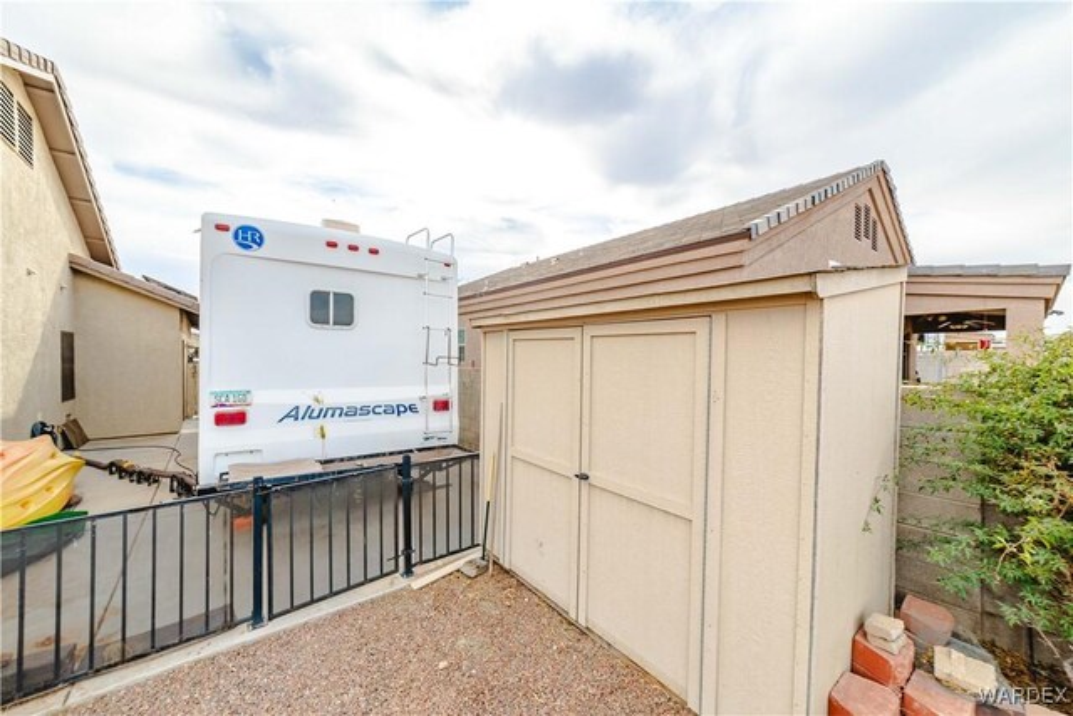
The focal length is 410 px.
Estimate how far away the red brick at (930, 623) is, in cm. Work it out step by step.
Edge pixels: (898, 612), (953, 632)
True size: about 32.5 cm
Size in the image = sqrt((953 - 898)^2 + (632 - 612)^2) = 59 px
Distance = focal length * true size / size in the image = 410 * 32.5 / 59 = 225.8 cm
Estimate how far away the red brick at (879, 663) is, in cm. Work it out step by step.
Edge pixels: (851, 654), (914, 665)
True size: about 31.2 cm
Size in the image = sqrt((914 - 851)^2 + (665 - 654)^2) = 64 px
Distance = focal length * true size / size in the image = 410 * 31.2 / 64 = 199.9 cm
